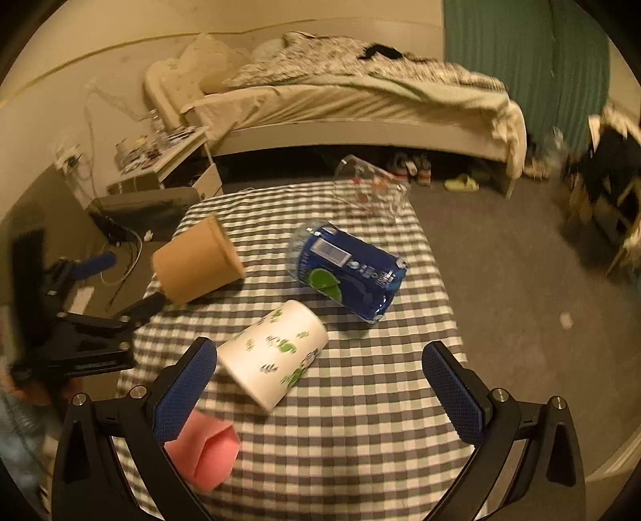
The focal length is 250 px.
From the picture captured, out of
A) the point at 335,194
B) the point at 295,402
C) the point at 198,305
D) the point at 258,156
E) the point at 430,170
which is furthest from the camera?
the point at 258,156

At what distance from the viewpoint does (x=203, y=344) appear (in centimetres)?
9.6

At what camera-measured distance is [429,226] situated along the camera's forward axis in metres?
1.070

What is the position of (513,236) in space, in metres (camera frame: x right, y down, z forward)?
(1.006, -0.169, 0.990)

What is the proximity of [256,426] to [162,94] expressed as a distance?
5.118 ft

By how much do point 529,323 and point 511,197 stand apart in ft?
3.111

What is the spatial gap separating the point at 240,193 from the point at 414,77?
1.113m

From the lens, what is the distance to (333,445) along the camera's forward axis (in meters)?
0.168

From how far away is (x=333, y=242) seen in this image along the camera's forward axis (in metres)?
0.225

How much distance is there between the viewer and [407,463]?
14.9cm

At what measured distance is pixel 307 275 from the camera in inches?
9.21

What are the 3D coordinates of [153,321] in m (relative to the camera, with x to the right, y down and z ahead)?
(-0.213, 0.067, 0.258)

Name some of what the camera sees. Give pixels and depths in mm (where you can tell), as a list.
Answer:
- blue can-like pack (344,277): 212 mm
- pink cup (205,453)
- clear glass (368,192)
- bed (359,108): 1002 mm

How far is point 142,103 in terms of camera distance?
0.875m

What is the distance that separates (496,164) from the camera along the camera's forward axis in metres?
1.214

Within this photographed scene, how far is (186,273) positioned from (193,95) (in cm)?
156.7

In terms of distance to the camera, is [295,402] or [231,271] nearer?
[295,402]

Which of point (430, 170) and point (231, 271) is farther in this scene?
point (430, 170)
